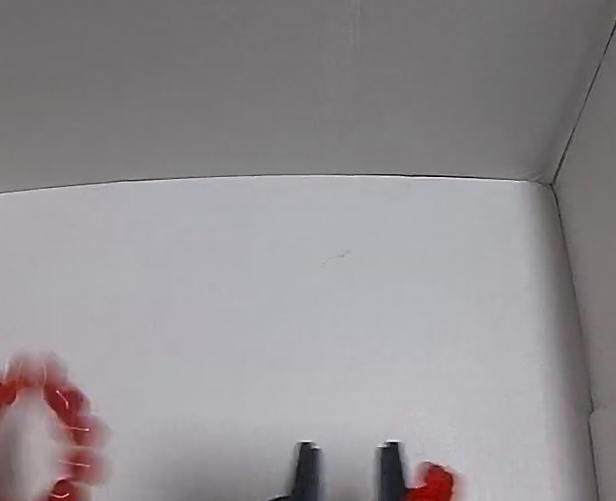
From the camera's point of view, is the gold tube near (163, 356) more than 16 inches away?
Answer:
I can't find the gold tube in this picture.
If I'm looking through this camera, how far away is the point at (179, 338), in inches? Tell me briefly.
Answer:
Depth: 8.8 inches.
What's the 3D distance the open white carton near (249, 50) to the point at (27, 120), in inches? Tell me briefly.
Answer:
They're about 4.3 inches apart.
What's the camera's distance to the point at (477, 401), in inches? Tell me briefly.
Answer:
Depth: 7.9 inches.
